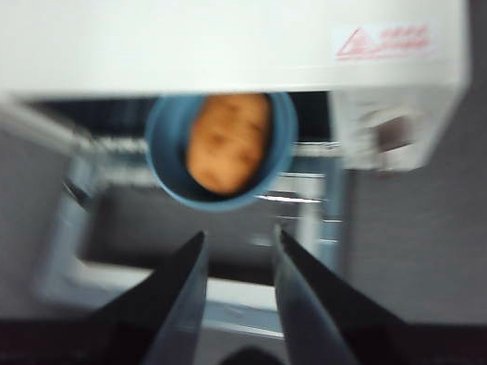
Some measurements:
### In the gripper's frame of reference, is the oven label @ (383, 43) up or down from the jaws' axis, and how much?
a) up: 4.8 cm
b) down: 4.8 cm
a

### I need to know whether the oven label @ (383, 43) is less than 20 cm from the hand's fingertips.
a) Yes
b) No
a

